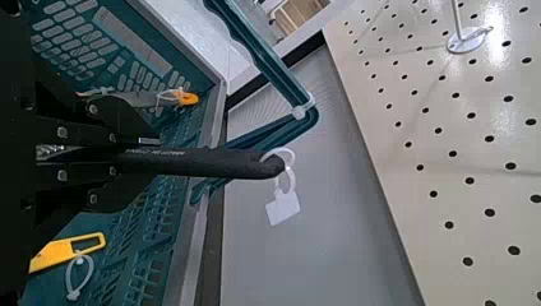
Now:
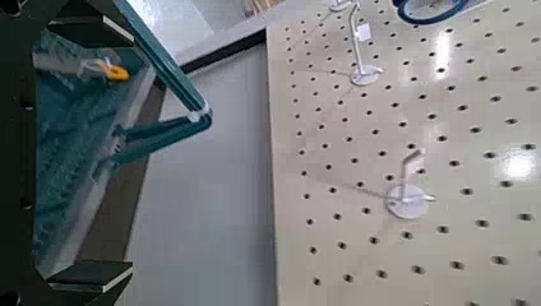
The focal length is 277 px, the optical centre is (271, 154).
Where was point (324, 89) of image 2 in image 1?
[415, 69]
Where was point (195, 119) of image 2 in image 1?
[301, 114]
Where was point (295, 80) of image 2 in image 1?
[373, 70]
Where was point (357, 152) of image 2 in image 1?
[490, 128]
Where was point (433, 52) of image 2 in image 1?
out of view
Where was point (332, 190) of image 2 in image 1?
[467, 180]
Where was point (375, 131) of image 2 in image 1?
[507, 98]
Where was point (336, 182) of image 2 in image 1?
[469, 170]
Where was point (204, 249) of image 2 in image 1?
[310, 275]
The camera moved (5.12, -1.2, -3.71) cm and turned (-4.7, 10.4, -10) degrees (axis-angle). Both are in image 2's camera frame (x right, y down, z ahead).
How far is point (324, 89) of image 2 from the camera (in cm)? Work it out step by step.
In image 1: (415, 69)
Lens distortion: small
Corrected for the turn = (415, 69) rotated by (4.7, -10.4, 10) degrees = (372, 72)
Shift in x = 372 - 324 = 48 px
Pixels from centre = 372 - 271 = 101 px
Depth = (focal length * move right - pixels from centre * move ahead) / shift = (277 * 5.12 - 101 * (-3.71)) / 48 = (1418.24 - (-374.71)) / 48 = 1792.95 / 48 = 37.4 cm
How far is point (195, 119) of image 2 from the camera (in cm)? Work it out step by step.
In image 1: (301, 114)
Lens distortion: small
Corrected for the turn = (301, 114) rotated by (4.7, -10.4, 10) degrees = (259, 92)
Shift in x = 259 - 195 = 64 px
Pixels from centre = 259 - 271 = -12 px
Depth = (focal length * move right - pixels from centre * move ahead) / shift = (277 * 5.12 - (-12) * (-3.71)) / 64 = (1418.24 - 44.52) / 64 = 1373.72 / 64 = 21.5 cm
